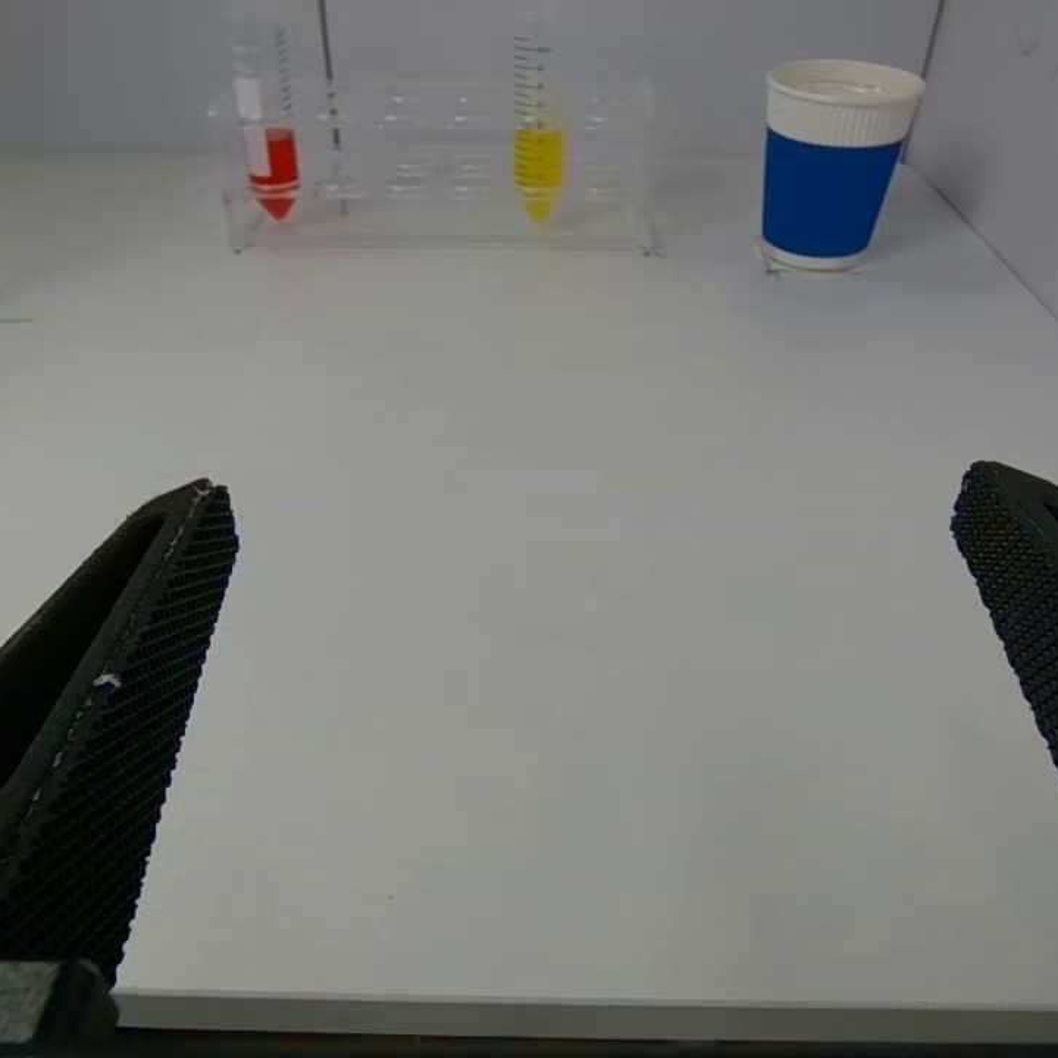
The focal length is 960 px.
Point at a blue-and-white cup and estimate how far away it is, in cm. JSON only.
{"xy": [844, 105], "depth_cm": 45.5}
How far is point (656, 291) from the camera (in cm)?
49.9
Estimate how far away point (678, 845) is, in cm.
24.2
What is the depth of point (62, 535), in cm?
34.0
